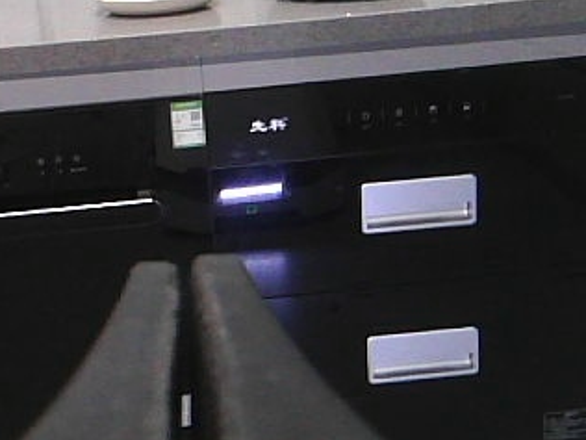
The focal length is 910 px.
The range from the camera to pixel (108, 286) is 1.30m.
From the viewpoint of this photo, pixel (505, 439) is 1.50m away.
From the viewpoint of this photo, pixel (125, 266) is 1.29m away.
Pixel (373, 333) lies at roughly 1.40m from the camera.
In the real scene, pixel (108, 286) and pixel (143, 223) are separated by 0.11m, point to point.
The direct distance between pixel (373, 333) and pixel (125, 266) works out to 0.38m.
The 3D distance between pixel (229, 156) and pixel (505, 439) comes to 0.62m.
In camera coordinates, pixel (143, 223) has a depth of 1.27m.
